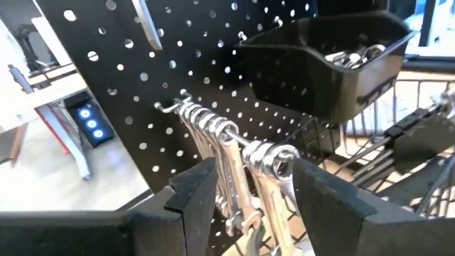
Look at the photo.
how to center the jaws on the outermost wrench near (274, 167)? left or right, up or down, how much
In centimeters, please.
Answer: right: 1.2 cm, up: 0.0 cm
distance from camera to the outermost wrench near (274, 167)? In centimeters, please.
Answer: approx. 11.2 cm
